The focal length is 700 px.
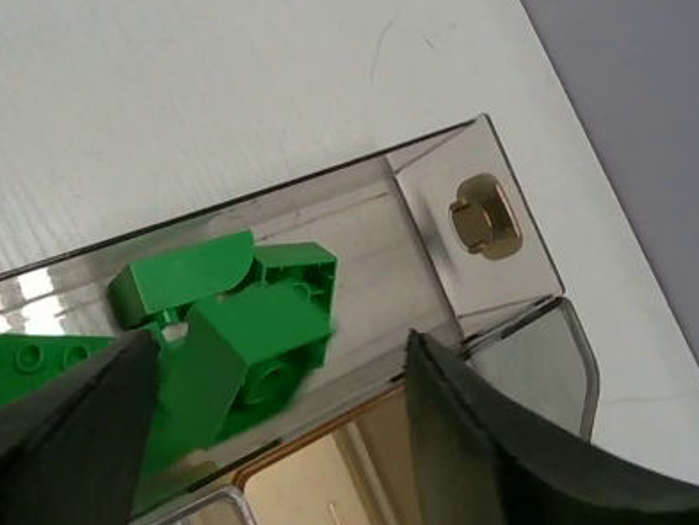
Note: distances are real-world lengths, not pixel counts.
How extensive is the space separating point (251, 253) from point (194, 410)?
64 mm

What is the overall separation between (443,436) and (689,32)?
32.3cm

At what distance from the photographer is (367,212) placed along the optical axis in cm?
32.3

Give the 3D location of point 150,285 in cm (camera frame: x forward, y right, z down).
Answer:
(23.1, -6.7, 0.8)

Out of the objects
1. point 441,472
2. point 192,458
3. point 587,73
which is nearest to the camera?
point 441,472

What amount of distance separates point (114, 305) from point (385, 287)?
0.403 ft

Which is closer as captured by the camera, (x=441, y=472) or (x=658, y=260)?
(x=441, y=472)

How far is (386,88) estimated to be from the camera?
349mm

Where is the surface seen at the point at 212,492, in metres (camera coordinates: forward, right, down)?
(0.195, -0.039, 0.065)

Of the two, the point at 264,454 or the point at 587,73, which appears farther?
the point at 587,73

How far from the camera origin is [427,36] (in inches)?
14.61

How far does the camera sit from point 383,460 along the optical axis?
0.924ft

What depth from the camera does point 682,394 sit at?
40.5 centimetres

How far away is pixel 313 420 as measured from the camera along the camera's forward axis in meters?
0.224

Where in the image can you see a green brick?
(255, 353)

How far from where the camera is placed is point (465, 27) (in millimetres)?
387

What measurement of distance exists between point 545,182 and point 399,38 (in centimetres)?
11.2

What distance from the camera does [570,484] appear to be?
0.073 meters
